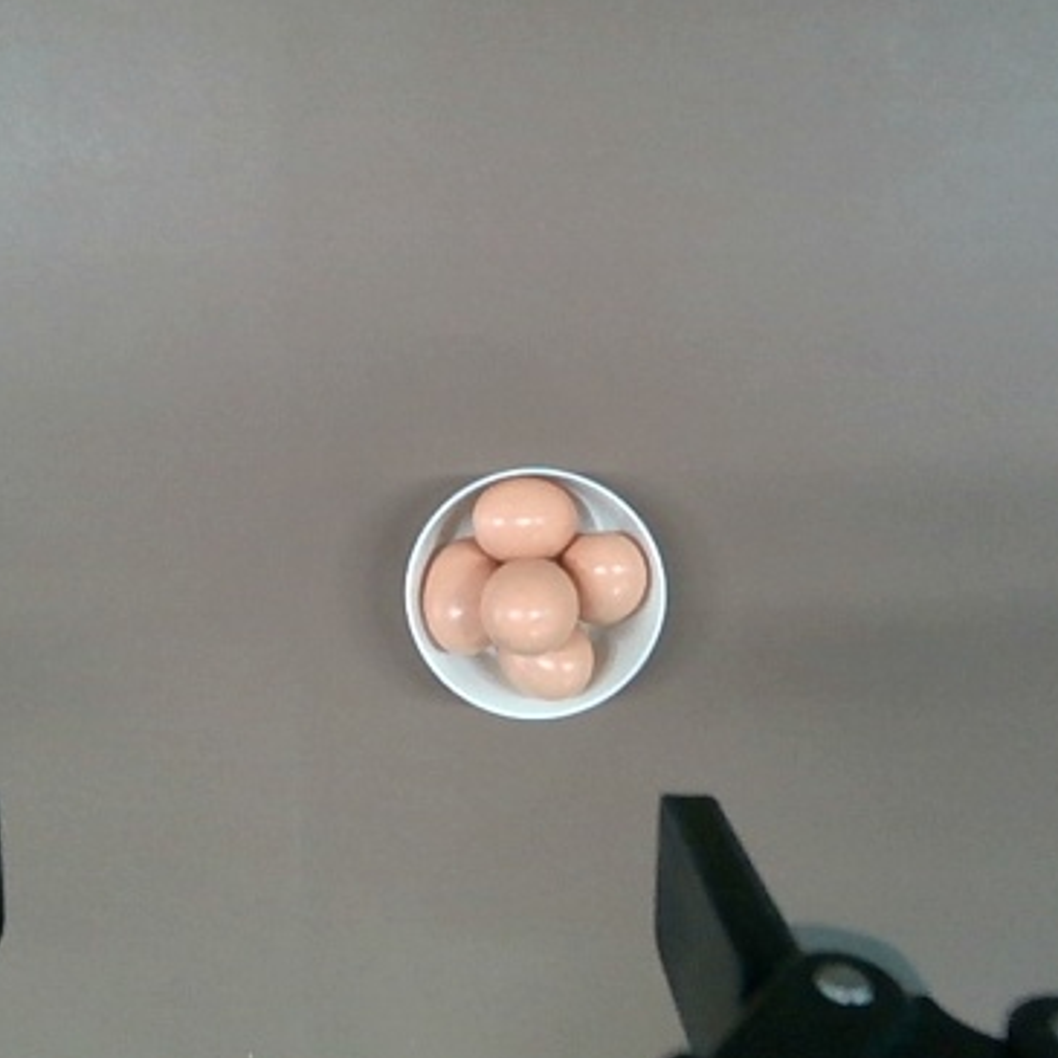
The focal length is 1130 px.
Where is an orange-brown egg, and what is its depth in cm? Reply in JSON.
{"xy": [459, 566], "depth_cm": 53.1}
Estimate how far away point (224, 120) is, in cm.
53.8
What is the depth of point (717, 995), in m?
0.12
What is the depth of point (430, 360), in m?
0.55
